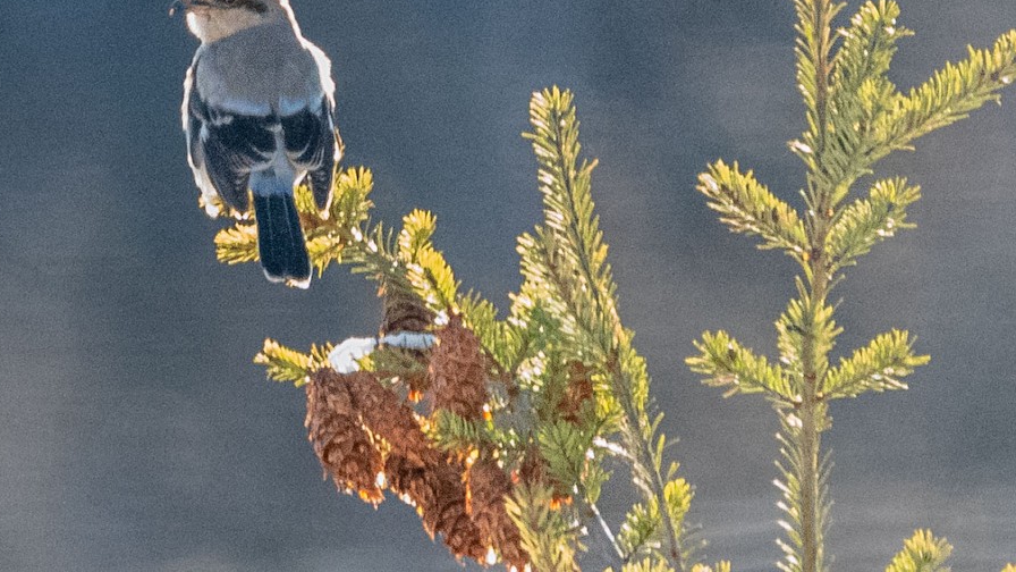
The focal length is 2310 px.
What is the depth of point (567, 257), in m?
1.420
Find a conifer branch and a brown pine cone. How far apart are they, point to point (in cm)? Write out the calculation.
Conifer branch: at (956, 92), depth ≈ 138.9 cm
Brown pine cone: at (341, 437), depth ≈ 147.1 cm
Gap in the image plane ≈ 43.4 cm
Depth gap = 147.1 − 138.9 = 8.2 cm
Straight-line distance = √(gap in the image plane² + depth gap²) = √(43.4² + 8.2²) = 44.2 cm
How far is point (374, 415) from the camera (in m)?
1.462
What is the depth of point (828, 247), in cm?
138.3
